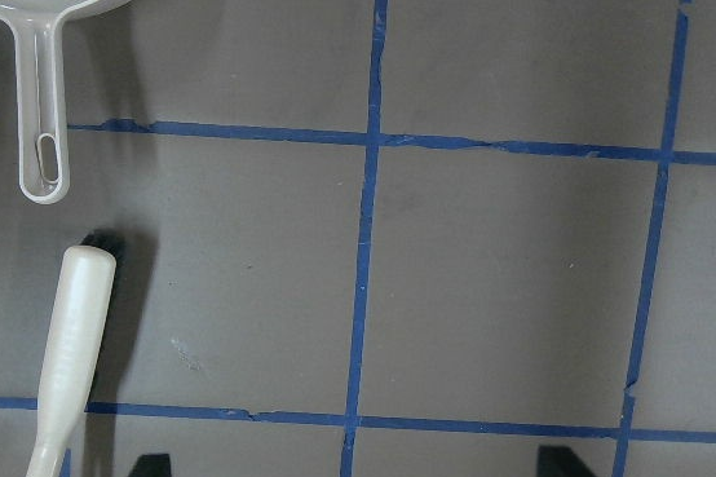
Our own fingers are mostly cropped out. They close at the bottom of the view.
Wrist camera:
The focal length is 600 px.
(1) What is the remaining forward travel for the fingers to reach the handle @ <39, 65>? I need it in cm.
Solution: About 26 cm
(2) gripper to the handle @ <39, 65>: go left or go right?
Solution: Left
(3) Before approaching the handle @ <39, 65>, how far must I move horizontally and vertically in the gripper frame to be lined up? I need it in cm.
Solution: Left: 19 cm / up: 15 cm
